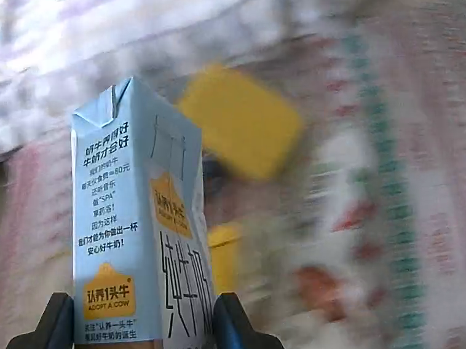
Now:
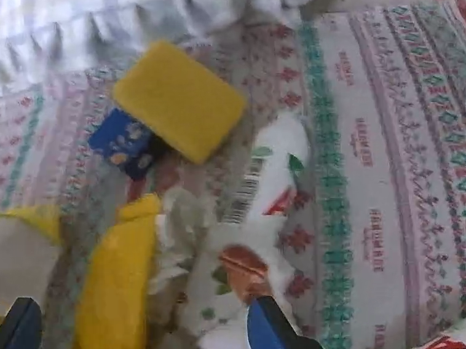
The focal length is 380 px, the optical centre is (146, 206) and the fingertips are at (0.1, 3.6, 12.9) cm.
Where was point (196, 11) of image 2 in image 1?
[240, 30]
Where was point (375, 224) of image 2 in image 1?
[439, 228]
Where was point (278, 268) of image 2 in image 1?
[352, 282]
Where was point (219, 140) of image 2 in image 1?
[283, 158]
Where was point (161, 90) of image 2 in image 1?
[220, 112]
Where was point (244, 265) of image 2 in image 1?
[320, 283]
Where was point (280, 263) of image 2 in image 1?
[353, 276]
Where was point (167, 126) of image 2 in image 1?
[231, 148]
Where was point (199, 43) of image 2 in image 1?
[246, 62]
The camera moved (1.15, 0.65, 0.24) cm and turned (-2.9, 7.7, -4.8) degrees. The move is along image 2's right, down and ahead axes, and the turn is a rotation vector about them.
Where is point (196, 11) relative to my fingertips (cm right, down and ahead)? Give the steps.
Match in image 1: (240, 30)
Lens distortion: too large to triangulate
Depth ≈ 28.2 cm
Right of the camera ≈ 4.1 cm
Down from the camera ≈ -16.1 cm
From the fingertips = (right, down, depth) - fingertips = (4.1, -16.1, 28.2) - (0.1, 3.6, 12.9) = (4.0, -19.7, 15.3) cm
Would closing now pinch that exact spot? no
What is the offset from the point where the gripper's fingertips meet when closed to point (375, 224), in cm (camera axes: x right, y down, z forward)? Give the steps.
Match in image 1: (439, 228)
Lens distortion: too large to triangulate
Depth ≈ 19.6 cm
Right of the camera ≈ 13.6 cm
Down from the camera ≈ 1.1 cm
From the fingertips = (right, down, depth) - fingertips = (13.6, 1.1, 19.6) - (0.1, 3.6, 12.9) = (13.5, -2.5, 6.7) cm
Would closing now pinch that exact spot? no
